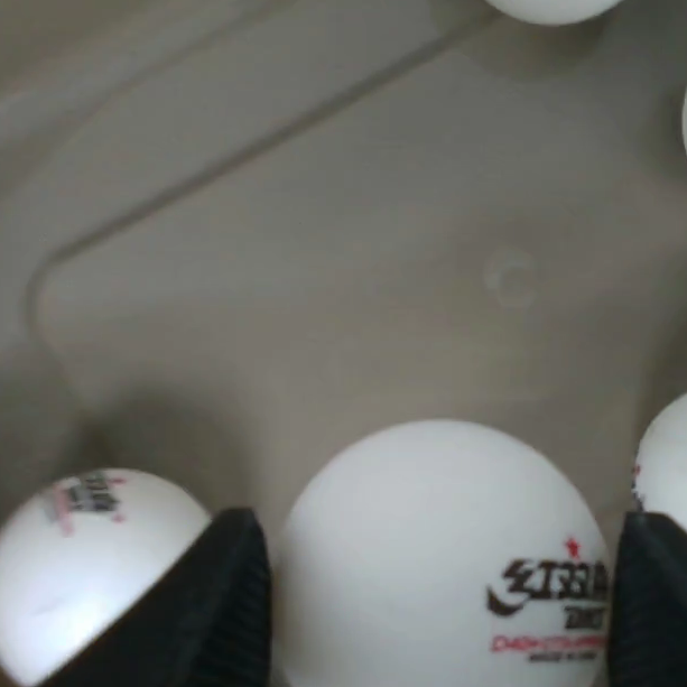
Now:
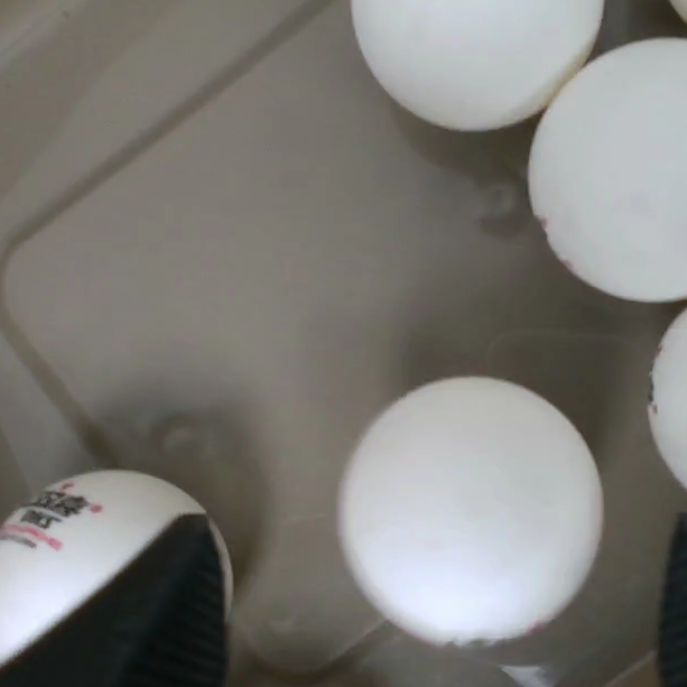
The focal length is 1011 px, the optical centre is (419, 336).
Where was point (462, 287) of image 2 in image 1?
[464, 340]
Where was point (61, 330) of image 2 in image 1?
[68, 333]
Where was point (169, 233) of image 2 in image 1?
[190, 253]
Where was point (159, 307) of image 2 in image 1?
[171, 323]
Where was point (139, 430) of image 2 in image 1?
[137, 440]
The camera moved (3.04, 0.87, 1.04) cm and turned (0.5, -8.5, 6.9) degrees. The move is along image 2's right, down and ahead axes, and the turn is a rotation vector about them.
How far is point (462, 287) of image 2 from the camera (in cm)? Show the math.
In image 1: (464, 340)
Lens distortion: small
With the camera's turn undone = (464, 340) rotated by (-0.5, 8.5, -6.9) degrees = (617, 334)
Disparity in x = 617 − 462 = 155 px
Pixels from centre = 617 − 419 = 198 px
Depth = (focal length × move right − pixels from centre × move ahead) ÷ disparity = (1011 × 3.04 − 198 × 1.04) ÷ 155 = (3073.44 − 205.92) ÷ 155 = 2867.52 ÷ 155 = 18.5 cm
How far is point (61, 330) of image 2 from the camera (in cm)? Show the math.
In image 1: (68, 333)
Lens distortion: small
With the camera's turn undone = (68, 333) rotated by (-0.5, 8.5, -6.9) degrees = (231, 374)
Disparity in x = 231 − 61 = 170 px
Pixels from centre = 231 − 419 = -188 px
Depth = (focal length × move right − pixels from centre × move ahead) ÷ disparity = (1011 × 3.04 − (-188) × 1.04) ÷ 170 = (3073.44 − (-195.52)) ÷ 170 = 3268.96 ÷ 170 = 19.2 cm
